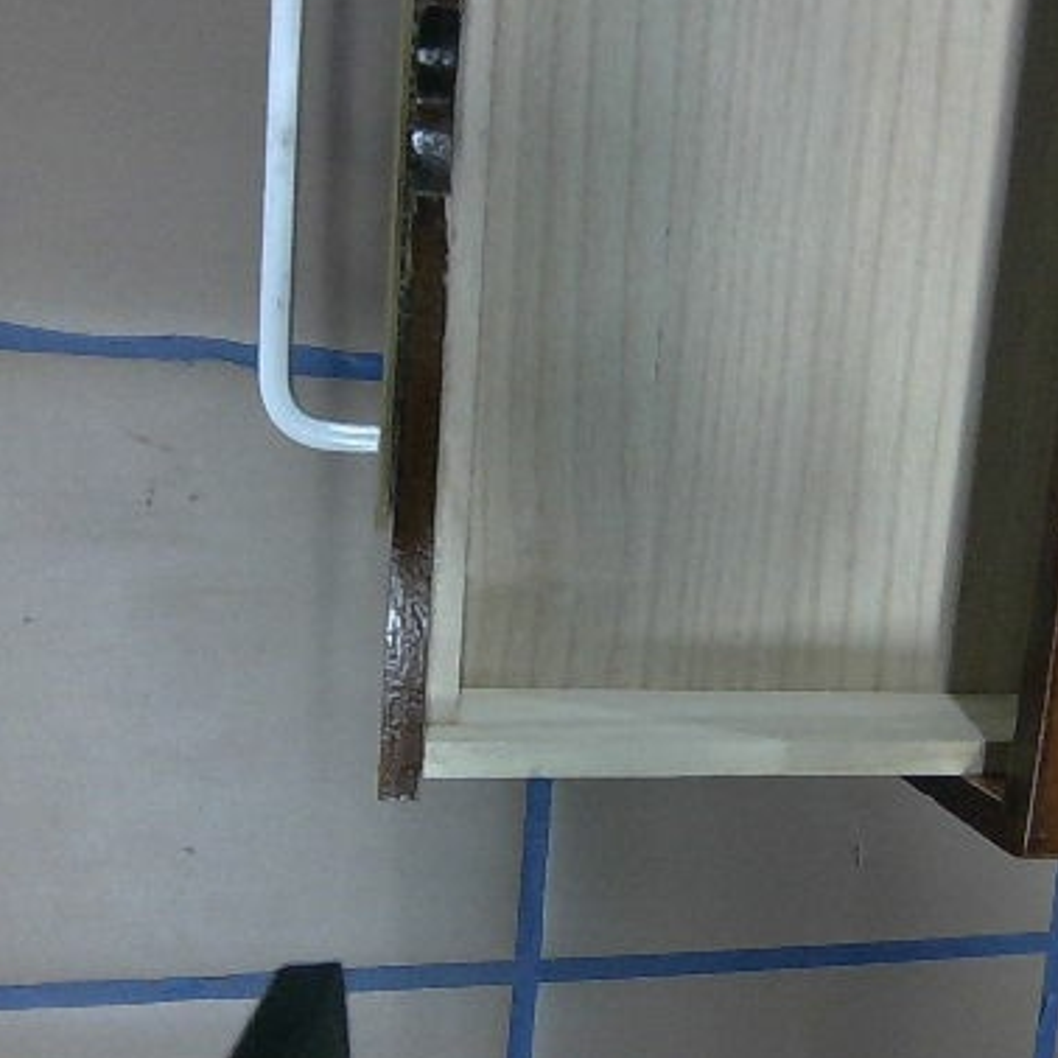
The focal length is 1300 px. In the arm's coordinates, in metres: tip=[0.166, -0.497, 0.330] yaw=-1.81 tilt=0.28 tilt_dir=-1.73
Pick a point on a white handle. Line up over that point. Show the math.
White handle: pixel (298, 424)
Going straight down, the gripper lands at: (464, 656)
Gap right in the image ≈ -0.044 m
Gap up in the image ≈ 0.068 m
Image right, in the arm's axes = (cos(yaw), sin(yaw)) = (cos(-1.81), sin(-1.81)) = (-0.237, -0.972)
Image up, in the arm's axes = (-sin(yaw), cos(yaw)) = (0.972, -0.237)
Move = gap right · image right + gap up · image up = -0.044 · (-0.237, -0.972) + 0.068 · (0.972, -0.237) = (0.077, 0.027) m
Goal = tip + move = (0.166, -0.497) + (0.077, 0.027) = (0.243, -0.470) m
Distance to move = √(0.077² + 0.027²) = 0.082 m
Lined up before the move (within 0.02 m)? 0.082 ≥ 0.02, so no
